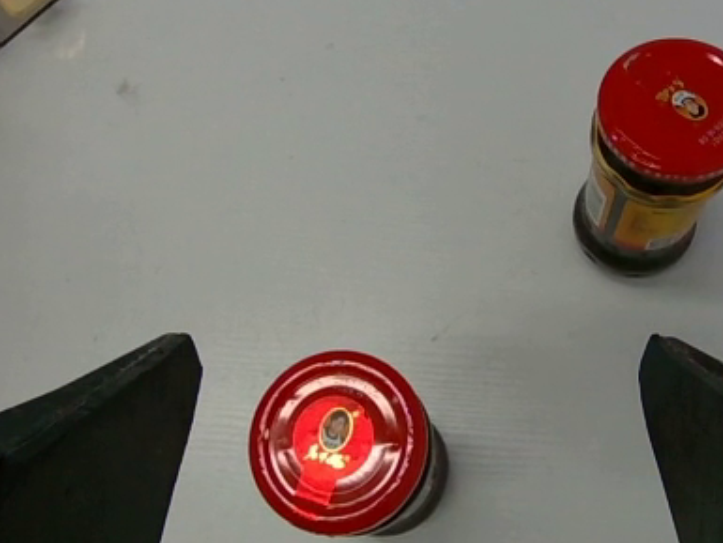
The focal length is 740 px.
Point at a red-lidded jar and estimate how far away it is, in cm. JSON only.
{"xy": [348, 451], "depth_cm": 26.2}
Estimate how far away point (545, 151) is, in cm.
44.6
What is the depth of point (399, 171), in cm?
45.2
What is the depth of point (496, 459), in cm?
38.5
